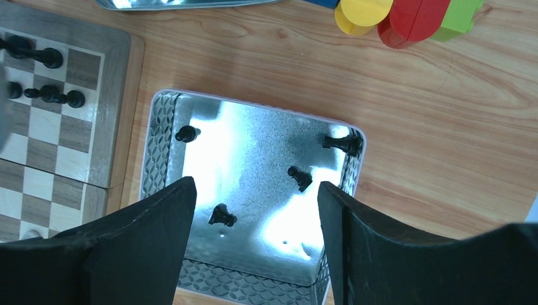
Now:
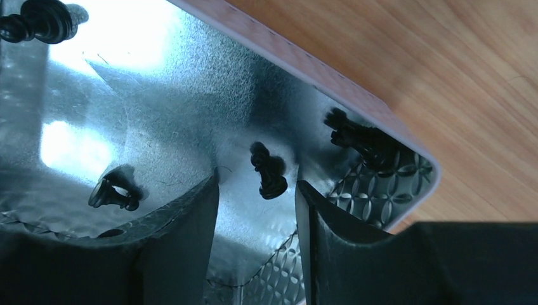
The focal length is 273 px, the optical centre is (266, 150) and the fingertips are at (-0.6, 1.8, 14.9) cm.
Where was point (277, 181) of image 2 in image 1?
[306, 182]
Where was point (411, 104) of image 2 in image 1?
[366, 120]
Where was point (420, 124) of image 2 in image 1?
[378, 129]
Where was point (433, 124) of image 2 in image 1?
[387, 127]
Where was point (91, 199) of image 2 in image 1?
[209, 220]
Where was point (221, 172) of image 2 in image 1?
[273, 188]
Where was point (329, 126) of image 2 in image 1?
[320, 143]
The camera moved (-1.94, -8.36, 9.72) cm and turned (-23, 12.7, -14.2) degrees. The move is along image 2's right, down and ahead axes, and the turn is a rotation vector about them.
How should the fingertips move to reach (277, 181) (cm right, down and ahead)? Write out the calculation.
Match in image 1: (306, 182)
Lens distortion: small
With the camera's turn undone = (306, 182) rotated by (23, -12.7, 14.2) degrees = (250, 72)
Shift in y = 72 - 181 = -109 px
Pixels from centre = 72 - 150 = -78 px
Depth = (focal length * move down - pixels from centre * move ahead) / shift = (273 * (-8.36) - (-78) * 9.72) / (-109) = (-2282.28 - (-758.16)) / (-109) = -1524.12 / (-109) = 14.0 cm
Right of the camera = (x - centre x) * depth / focal length = (277 - 266) * 14.0 / 273 = 0.6 cm
Down from the camera = (y - centre y) * depth / focal length = (181 - 150) * 14.0 / 273 = 1.6 cm
From the fingertips = (right, down, depth) - fingertips = (0.6, 1.6, 14.0) - (-0.6, 1.8, 14.9) = (1.2, -0.2, -0.9) cm
Is that point where the fingertips would close? yes
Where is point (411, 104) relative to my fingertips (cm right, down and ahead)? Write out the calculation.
Match in image 1: (366, 120)
Lens distortion: small
With the camera's turn undone = (366, 120) rotated by (23, -12.7, 14.2) degrees = (327, 25)
Shift in x = 327 - 411 = -84 px
Pixels from centre = 327 - 266 = 61 px
Depth = (focal length * move right - pixels from centre * move ahead) / shift = (273 * (-1.94) - 61 * 9.72) / (-84) = (-529.62 - 592.92) / (-84) = -1122.54 / (-84) = 13.4 cm
Right of the camera = (x - centre x) * depth / focal length = (411 - 266) * 13.4 / 273 = 7.1 cm
Down from the camera = (y - centre y) * depth / focal length = (104 - 150) * 13.4 / 273 = -2.3 cm
From the fingertips = (right, down, depth) - fingertips = (7.1, -2.3, 13.4) - (-0.6, 1.8, 14.9) = (7.7, -4.1, -1.5) cm
Is that point where the fingertips would close? no
